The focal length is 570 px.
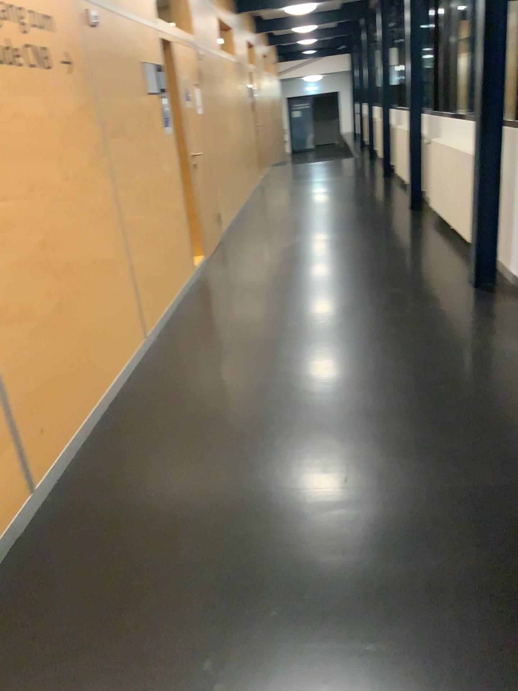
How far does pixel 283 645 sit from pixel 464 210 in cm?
406

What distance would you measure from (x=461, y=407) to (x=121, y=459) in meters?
1.59

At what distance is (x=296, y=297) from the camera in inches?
175

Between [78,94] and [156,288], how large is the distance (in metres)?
1.55

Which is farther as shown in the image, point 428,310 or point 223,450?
point 428,310

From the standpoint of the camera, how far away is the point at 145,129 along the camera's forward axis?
4141mm

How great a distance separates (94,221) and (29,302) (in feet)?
2.86

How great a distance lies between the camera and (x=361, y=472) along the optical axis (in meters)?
2.31

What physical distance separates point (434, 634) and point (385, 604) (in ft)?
0.52

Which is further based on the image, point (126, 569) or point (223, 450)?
point (223, 450)

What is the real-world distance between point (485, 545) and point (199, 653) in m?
0.97

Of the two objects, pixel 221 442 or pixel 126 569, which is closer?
pixel 126 569

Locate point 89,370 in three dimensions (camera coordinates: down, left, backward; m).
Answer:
(0.16, 0.87, -2.93)

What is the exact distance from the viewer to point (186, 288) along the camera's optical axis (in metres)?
4.96

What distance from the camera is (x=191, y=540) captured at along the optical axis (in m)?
2.05

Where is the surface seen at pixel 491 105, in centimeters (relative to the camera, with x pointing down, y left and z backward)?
(-153, -153, -376)

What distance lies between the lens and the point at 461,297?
13.2 feet

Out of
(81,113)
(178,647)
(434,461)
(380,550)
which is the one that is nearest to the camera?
(178,647)

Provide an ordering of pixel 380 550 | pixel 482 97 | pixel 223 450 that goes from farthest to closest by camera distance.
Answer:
pixel 482 97
pixel 223 450
pixel 380 550

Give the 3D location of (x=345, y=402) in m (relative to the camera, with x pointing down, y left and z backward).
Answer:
(0.32, -0.44, -2.85)

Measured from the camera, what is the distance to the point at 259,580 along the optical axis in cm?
184

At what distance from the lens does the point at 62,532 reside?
217 cm

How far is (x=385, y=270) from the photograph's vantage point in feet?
15.8
